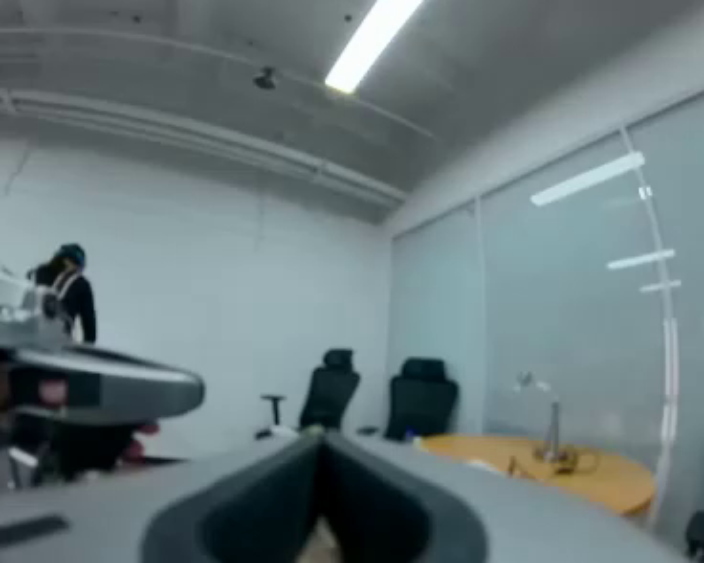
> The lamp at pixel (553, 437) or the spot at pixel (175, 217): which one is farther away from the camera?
the spot at pixel (175, 217)
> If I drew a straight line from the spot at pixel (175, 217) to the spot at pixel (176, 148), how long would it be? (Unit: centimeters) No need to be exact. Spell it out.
seventy-eight centimetres
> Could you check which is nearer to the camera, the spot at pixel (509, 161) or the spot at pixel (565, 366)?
the spot at pixel (565, 366)
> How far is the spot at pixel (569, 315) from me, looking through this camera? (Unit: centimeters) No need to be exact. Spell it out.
one hundred forty-three centimetres
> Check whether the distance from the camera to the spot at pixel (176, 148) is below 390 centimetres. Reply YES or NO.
YES
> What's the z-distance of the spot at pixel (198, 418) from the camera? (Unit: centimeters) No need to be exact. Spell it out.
two hundred six centimetres
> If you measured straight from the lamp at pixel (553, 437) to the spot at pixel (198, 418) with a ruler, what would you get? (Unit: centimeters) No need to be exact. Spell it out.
two hundred forty-six centimetres
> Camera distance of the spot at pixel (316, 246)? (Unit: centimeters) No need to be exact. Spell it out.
two hundred ninety-two centimetres
